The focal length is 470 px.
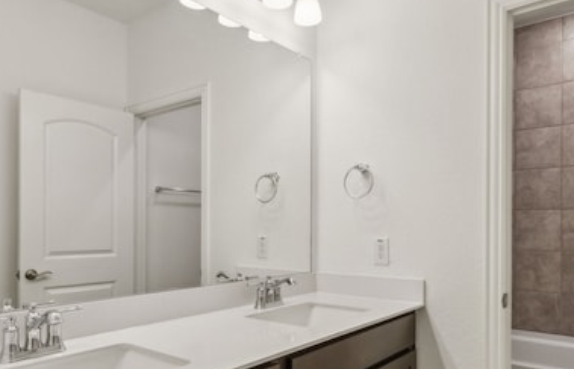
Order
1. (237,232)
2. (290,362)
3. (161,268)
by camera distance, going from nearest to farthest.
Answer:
1. (290,362)
2. (161,268)
3. (237,232)

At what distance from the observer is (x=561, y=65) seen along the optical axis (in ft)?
10.5

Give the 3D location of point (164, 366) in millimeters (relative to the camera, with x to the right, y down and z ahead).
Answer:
(-316, 471, 1191)

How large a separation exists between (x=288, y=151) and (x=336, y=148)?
231 millimetres

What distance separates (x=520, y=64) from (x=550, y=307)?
67.0 inches

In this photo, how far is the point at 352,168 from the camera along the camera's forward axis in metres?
2.16

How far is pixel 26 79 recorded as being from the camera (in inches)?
52.6

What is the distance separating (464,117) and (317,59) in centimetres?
81

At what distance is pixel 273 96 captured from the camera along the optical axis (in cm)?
220

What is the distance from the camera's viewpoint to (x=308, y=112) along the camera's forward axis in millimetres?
2304

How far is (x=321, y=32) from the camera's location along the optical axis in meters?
2.36

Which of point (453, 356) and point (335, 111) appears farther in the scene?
point (335, 111)

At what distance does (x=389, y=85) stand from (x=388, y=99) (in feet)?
0.19

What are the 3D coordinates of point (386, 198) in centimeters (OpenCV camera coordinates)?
(44, 7, 207)

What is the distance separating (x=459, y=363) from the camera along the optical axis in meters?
1.82

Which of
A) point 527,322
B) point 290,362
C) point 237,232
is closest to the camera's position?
point 290,362

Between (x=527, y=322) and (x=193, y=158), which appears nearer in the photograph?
(x=193, y=158)

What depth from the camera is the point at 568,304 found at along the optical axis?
308 cm

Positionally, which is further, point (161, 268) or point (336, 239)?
point (336, 239)

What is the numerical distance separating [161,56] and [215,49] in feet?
0.99

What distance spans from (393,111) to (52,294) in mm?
1486

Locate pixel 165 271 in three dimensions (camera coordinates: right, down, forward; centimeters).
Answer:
(-43, 31, 167)

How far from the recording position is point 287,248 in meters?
2.15
